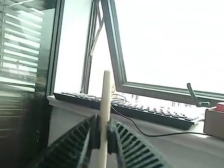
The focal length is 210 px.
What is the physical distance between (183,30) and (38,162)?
0.729 m

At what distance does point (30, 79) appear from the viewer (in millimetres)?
730

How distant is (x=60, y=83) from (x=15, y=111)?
196 mm

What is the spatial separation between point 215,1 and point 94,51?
0.511 m

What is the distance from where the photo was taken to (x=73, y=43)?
86.7 cm

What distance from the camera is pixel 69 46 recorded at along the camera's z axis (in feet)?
2.779

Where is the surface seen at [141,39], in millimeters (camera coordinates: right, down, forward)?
(119, -177, 829)

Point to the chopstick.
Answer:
[105,97]

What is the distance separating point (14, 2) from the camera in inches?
26.59

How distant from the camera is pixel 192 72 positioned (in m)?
0.723

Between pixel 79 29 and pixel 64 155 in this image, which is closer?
pixel 64 155

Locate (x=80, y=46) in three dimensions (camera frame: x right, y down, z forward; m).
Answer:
(-0.135, -0.160, 0.895)

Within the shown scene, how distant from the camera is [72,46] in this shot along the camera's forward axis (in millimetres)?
861

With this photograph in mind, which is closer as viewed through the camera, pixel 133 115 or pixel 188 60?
pixel 133 115

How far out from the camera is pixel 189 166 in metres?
0.463

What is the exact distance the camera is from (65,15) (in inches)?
32.24

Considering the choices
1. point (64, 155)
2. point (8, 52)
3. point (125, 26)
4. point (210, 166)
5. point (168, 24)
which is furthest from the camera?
point (125, 26)

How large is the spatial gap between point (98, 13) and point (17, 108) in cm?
52.7
